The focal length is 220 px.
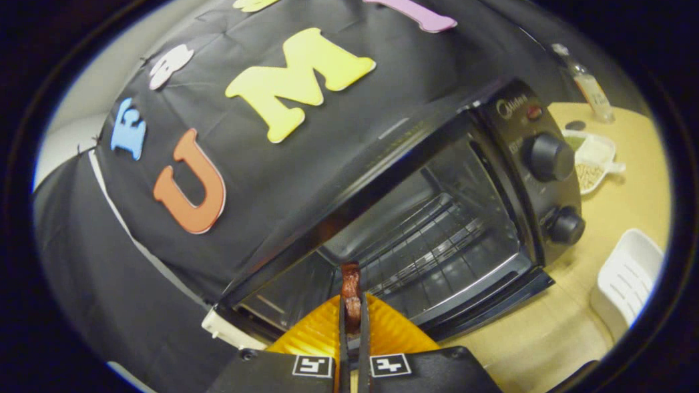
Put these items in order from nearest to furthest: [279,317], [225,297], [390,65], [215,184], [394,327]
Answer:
[394,327], [225,297], [279,317], [390,65], [215,184]

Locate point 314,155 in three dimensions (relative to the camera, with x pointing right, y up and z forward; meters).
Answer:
(-0.081, 0.109, 0.480)

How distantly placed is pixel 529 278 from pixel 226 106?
0.703 metres

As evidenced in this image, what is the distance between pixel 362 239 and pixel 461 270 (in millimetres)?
195

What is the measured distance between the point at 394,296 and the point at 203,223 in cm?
56.3

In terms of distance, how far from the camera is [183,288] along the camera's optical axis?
54.0 centimetres

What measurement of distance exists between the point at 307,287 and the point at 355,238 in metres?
0.135

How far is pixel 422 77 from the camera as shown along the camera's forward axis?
426 millimetres

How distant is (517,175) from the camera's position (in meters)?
0.100

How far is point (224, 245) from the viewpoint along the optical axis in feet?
1.722

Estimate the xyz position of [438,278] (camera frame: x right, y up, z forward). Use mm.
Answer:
(95, -99, 198)

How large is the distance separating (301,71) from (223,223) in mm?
507

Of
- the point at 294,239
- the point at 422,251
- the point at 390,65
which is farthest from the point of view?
the point at 390,65

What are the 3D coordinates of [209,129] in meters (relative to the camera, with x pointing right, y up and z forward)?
(-0.389, 0.222, 0.475)

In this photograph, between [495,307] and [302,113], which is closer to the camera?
[495,307]

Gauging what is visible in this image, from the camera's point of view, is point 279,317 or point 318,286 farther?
point 318,286

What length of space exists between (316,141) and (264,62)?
1.090 feet

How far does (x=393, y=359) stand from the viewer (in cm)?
5.5

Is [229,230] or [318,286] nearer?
[318,286]

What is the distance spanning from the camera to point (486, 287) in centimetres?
14.5

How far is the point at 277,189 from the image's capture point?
0.497 meters

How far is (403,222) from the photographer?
0.335m

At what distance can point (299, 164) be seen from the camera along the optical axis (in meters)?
0.485
